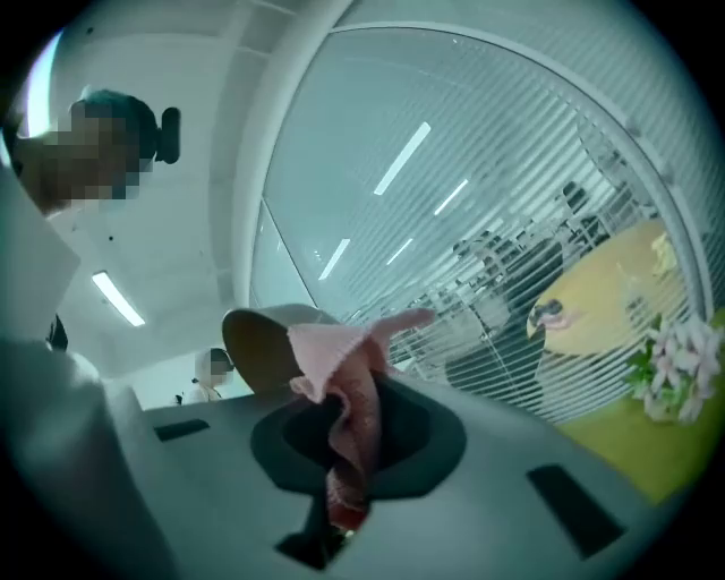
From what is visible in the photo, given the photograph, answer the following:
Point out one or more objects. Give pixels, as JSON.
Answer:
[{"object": "pink cloth", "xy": [354, 390]}]

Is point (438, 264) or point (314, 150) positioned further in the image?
point (314, 150)

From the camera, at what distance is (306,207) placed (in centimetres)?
66.7

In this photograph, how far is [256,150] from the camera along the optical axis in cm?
91.4

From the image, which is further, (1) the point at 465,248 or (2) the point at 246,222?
(2) the point at 246,222

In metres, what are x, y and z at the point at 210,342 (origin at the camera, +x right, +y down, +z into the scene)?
(-2.903, 1.051, 2.525)

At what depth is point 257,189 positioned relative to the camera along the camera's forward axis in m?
0.981

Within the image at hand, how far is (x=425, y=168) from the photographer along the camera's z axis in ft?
1.090

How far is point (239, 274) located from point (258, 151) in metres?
1.587

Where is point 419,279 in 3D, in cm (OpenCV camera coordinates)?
(14.3, -2.1, 41.6)

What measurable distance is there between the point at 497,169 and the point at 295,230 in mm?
786

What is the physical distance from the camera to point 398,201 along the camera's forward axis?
40.1cm

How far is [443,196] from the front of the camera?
0.327 metres

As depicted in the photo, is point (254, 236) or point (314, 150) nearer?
point (314, 150)

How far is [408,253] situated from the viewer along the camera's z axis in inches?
16.54

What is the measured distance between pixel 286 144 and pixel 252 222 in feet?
2.321

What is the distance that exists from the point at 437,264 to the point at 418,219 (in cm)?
11.7

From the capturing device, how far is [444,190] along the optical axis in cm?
32.2
